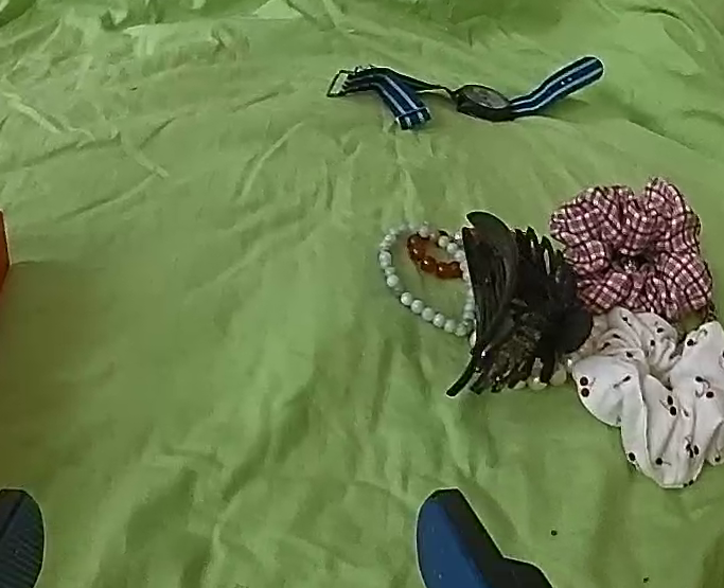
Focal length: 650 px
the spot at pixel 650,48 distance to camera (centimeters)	49.3
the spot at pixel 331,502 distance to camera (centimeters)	21.1
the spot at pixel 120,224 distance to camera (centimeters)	29.8
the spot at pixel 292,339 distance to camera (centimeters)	25.8
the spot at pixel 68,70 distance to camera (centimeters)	42.1
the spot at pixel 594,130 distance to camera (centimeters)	46.5
